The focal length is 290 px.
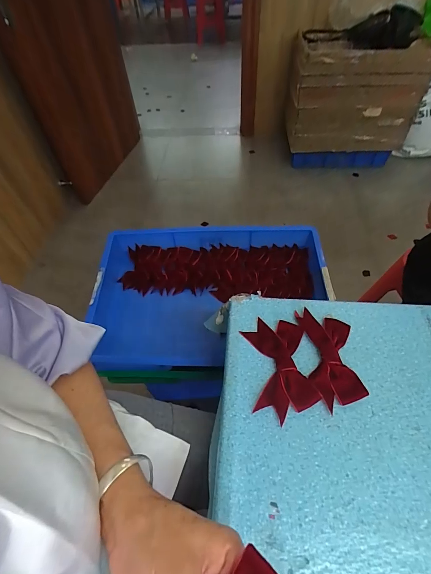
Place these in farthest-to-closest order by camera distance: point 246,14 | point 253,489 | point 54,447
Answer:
point 246,14 > point 253,489 > point 54,447

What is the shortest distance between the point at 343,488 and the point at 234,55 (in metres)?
2.772

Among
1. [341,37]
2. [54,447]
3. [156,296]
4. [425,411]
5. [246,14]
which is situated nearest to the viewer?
[54,447]

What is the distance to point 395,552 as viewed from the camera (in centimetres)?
29.3

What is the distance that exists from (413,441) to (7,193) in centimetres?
183.6

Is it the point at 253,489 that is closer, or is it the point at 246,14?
the point at 253,489

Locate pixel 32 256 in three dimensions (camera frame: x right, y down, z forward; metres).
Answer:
(-0.997, -0.169, 1.608)

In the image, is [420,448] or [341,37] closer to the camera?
[420,448]

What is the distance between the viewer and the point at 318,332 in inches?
16.87

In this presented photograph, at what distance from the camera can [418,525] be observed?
0.997ft

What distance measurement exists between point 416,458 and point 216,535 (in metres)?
0.265

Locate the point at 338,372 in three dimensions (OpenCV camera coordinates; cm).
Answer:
(16.4, 11.4, 39.2)

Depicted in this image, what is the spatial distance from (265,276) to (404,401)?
0.447 metres

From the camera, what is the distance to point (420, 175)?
1.646 metres

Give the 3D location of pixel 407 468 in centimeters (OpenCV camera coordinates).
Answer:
(21.8, 20.6, 33.4)

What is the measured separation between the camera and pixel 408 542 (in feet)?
0.975

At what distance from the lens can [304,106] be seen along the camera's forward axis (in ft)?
5.001

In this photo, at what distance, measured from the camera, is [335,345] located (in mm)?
415

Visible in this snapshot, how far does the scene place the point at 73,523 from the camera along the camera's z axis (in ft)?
0.653

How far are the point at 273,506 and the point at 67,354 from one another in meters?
0.278

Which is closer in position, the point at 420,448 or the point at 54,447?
the point at 54,447

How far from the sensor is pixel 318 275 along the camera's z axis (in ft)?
2.388

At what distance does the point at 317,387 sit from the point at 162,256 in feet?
1.811
